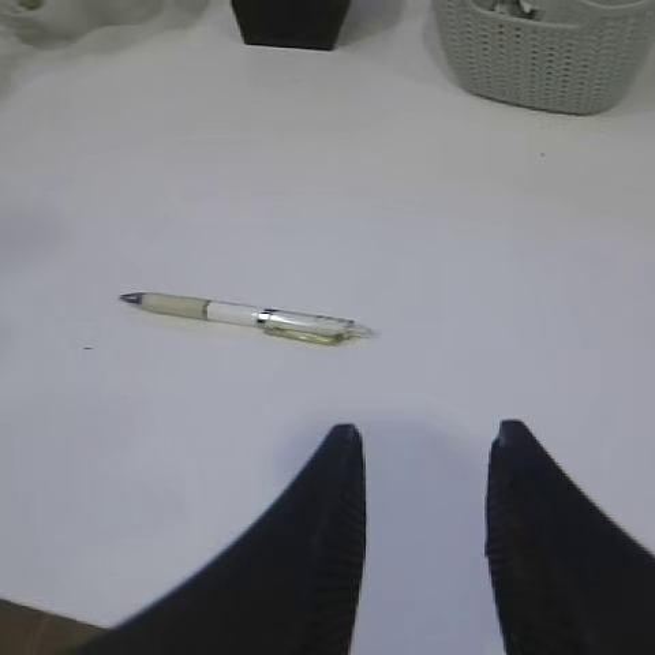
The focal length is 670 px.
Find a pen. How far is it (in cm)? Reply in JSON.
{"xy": [244, 315], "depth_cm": 38.0}
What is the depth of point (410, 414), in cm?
34.8
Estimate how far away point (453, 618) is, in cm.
29.5
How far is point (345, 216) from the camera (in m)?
0.423
